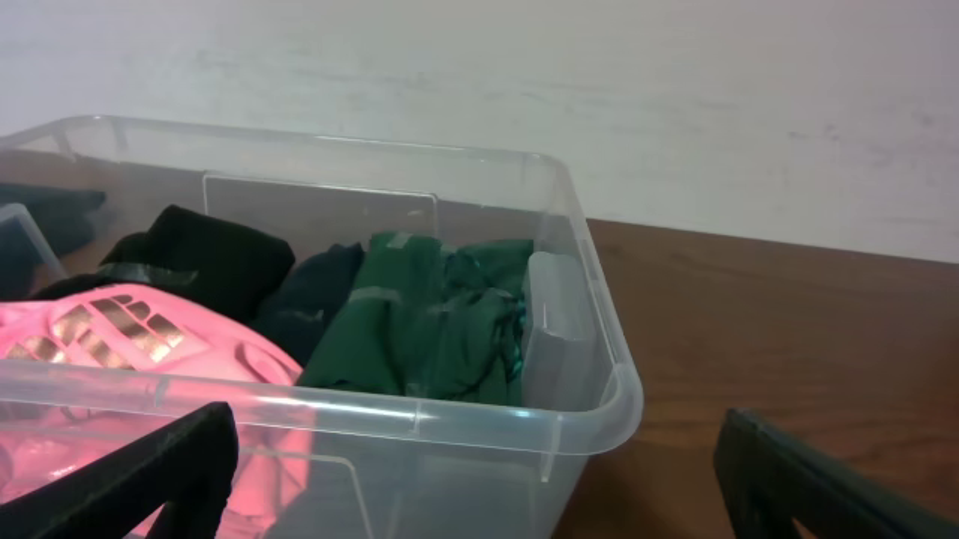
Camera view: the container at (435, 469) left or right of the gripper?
Going by the photo, left.

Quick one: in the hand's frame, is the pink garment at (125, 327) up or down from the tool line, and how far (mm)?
Move the gripper 64 mm down.

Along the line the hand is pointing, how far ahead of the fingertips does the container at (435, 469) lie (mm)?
Something like 55 mm.

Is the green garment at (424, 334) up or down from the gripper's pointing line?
The gripper should go down.

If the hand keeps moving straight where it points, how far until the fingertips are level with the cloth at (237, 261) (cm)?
25.6 cm along the approach axis.

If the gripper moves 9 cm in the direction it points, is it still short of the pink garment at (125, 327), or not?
yes

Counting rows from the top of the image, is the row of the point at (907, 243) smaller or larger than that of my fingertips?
The row number is smaller for the point at (907, 243).

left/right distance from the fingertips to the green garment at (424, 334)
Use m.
About 0.032 m left, I think.

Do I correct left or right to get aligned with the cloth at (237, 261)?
Easy: left.

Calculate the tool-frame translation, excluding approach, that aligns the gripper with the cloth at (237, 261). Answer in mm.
The gripper should go 178 mm left and 74 mm down.

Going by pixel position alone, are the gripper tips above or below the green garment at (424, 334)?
In the shot, the gripper tips are below the green garment at (424, 334).

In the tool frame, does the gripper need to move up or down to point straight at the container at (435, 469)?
The gripper should go down.

